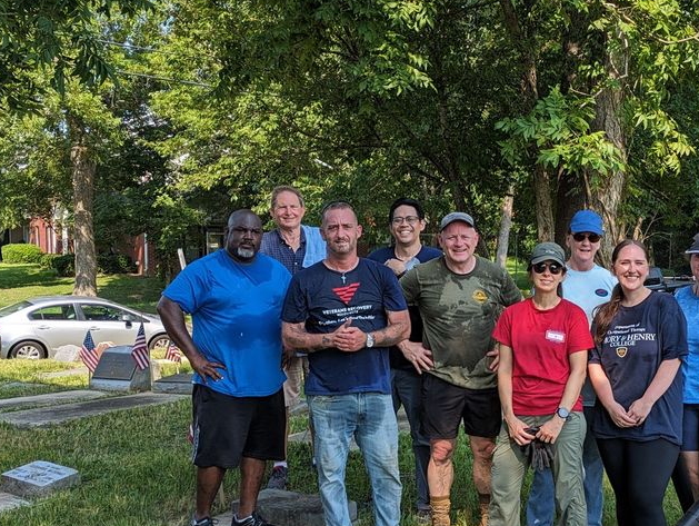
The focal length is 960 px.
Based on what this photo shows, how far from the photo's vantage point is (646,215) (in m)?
23.2

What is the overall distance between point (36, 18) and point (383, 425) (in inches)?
156

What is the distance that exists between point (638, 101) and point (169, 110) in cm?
2094

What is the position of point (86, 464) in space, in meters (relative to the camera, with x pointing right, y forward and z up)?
(-2.20, 8.35, -1.71)

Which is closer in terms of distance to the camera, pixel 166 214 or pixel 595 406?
pixel 595 406

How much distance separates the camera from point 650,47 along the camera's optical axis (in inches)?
354

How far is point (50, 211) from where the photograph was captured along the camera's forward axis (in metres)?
38.9

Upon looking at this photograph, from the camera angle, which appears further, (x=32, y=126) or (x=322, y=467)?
(x=32, y=126)

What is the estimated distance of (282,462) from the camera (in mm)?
7167

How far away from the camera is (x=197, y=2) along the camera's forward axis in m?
17.9

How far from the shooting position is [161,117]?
33.8 metres

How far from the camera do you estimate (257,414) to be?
5917 millimetres

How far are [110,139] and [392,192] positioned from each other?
13.3 metres

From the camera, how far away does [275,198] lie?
6728 mm

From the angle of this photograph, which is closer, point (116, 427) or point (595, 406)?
point (595, 406)

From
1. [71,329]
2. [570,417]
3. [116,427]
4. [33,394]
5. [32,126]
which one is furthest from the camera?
[32,126]

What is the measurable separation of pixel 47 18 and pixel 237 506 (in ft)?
11.9

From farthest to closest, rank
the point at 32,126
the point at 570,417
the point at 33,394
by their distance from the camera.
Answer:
1. the point at 32,126
2. the point at 33,394
3. the point at 570,417

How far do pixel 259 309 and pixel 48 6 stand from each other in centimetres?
331

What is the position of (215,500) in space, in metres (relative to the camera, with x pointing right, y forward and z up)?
(-0.91, 6.64, -1.63)

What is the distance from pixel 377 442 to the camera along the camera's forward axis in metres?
5.44

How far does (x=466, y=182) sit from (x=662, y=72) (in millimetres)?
8975

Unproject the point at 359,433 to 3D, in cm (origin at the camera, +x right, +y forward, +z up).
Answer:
(6, 555, -99)
